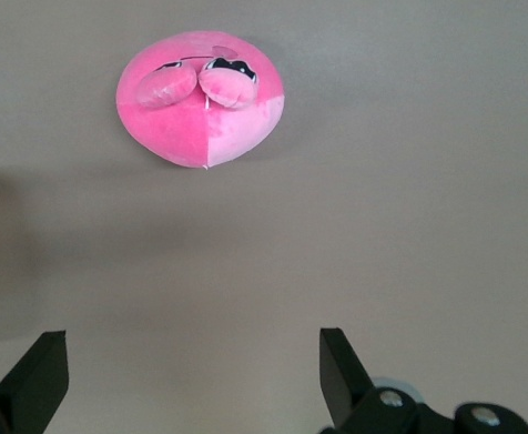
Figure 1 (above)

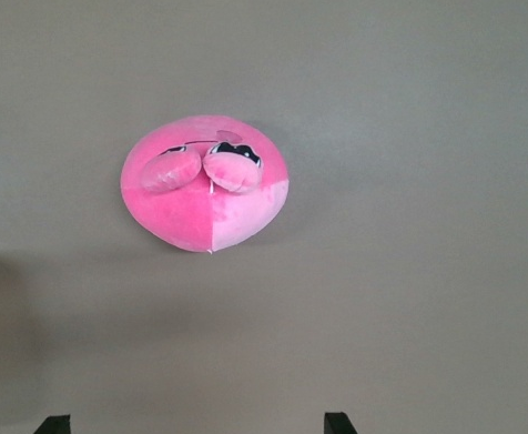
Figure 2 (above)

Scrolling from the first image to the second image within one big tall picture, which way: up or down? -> Up
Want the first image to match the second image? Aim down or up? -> Up
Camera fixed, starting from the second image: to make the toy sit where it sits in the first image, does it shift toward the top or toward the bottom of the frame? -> Toward the top
